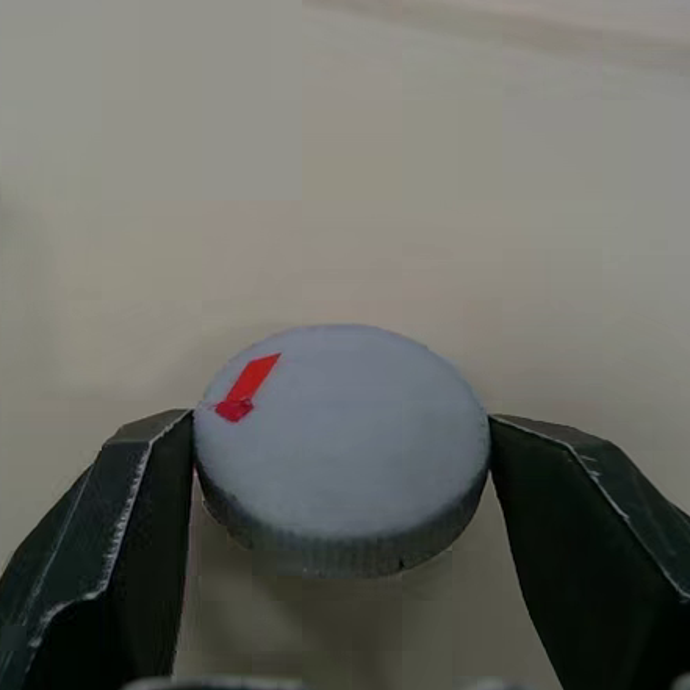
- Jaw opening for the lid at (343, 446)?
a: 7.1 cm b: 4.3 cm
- b
